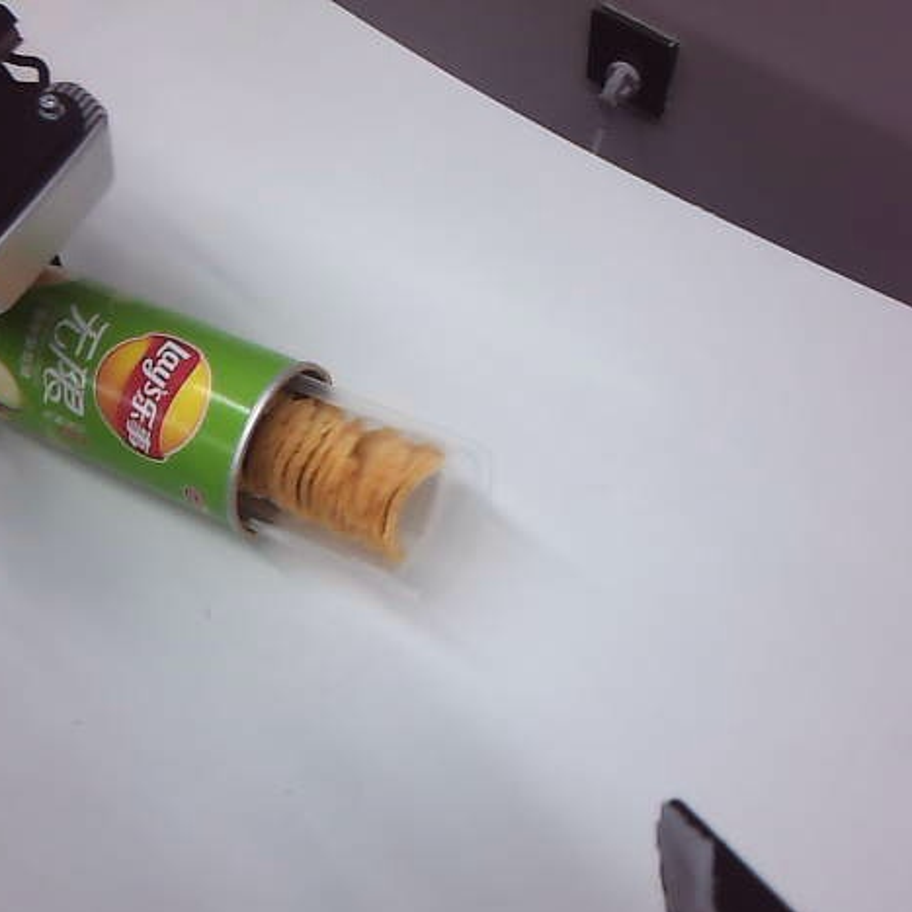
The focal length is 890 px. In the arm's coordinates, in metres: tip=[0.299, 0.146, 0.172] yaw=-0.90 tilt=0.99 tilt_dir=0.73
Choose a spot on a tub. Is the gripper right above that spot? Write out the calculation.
Tub: at (131, 391)
Where the gripper would land: (426, 865)
Error right in the image: about -0.099 m
Error up in the image: about 0.145 m
Image right, in the arm's axes = (cos(yaw), sin(yaw)) = (cos(-0.90), sin(-0.90)) = (0.622, -0.783)
Image up, in the arm's axes = (-sin(yaw), cos(yaw)) = (0.783, 0.622)
Move = error right * image right + error up * image up = -0.099 * (0.622, -0.783) + 0.145 * (0.783, 0.622) = (0.052, 0.168) m
Target = tip + move = (0.299, 0.146) + (0.052, 0.168) = (0.351, 0.314) m
Length of the move = sqrt(0.052^2 + 0.168^2) = 0.176 m
Lined up (within 0.02 m)? 0.176 >= 0.02, so no
